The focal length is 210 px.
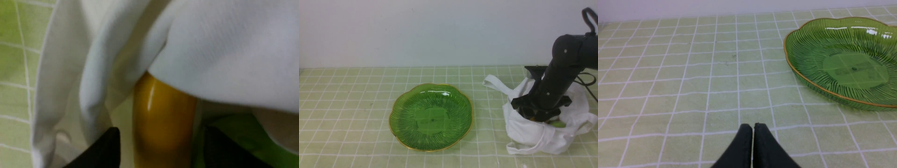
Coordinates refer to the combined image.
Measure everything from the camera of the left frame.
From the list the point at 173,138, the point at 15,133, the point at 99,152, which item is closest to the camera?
the point at 99,152

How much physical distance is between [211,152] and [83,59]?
0.397 ft

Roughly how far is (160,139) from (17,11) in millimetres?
150

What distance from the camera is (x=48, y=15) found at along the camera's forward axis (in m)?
0.164

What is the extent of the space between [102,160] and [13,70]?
15.3cm

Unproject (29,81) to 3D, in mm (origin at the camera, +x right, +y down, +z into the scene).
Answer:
(-112, -6, 192)

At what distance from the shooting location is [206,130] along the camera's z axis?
0.109 meters

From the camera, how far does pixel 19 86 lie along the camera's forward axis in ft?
0.645

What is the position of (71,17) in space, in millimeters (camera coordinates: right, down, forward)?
(-60, -51, 154)

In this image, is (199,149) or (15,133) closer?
(199,149)

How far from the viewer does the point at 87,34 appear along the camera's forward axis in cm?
15.9

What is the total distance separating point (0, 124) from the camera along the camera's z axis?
222 millimetres

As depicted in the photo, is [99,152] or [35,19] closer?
[99,152]

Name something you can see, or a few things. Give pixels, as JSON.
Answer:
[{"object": "glossy yellow-orange fruit", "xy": [161, 111]}]

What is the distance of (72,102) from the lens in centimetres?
19.2

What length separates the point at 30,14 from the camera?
0.543ft

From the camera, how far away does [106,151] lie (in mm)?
92

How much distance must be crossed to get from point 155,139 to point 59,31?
0.351ft
